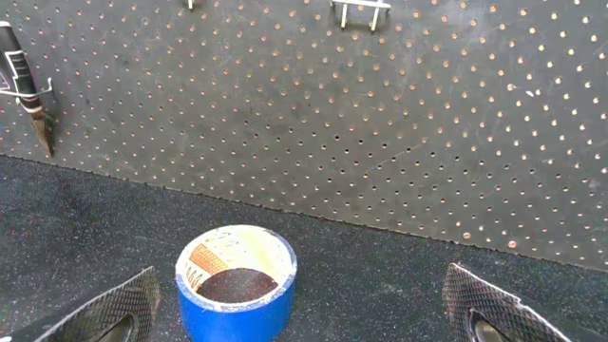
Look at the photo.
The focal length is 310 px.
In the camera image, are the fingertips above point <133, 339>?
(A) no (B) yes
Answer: B
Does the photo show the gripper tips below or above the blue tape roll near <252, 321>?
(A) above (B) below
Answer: A
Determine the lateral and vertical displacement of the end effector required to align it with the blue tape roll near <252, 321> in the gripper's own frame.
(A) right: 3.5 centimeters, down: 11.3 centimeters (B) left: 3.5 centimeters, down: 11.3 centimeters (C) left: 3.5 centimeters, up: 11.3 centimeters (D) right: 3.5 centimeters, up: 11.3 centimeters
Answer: B
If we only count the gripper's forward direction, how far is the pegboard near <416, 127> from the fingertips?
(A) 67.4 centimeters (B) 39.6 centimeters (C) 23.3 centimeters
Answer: C
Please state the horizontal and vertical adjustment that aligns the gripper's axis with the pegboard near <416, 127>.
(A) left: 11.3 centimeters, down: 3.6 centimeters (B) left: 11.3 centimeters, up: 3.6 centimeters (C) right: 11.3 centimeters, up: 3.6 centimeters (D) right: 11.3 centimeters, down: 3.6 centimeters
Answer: D
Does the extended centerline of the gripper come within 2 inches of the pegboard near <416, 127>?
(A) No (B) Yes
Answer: A
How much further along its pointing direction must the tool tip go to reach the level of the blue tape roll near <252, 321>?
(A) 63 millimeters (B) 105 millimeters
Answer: A
